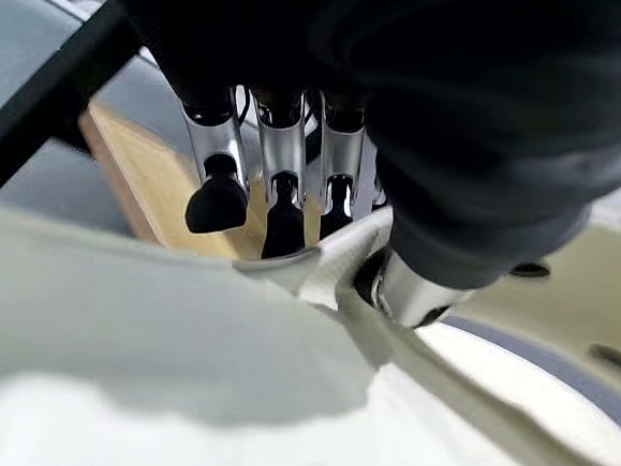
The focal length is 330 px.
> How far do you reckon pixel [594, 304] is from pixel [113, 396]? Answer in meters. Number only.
0.186
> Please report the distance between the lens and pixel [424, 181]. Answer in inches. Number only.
2.6
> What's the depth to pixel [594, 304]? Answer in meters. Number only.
0.147
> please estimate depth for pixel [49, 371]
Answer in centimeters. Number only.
7.6
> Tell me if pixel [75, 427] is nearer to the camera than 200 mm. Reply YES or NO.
YES
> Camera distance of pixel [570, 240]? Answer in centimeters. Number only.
6.5
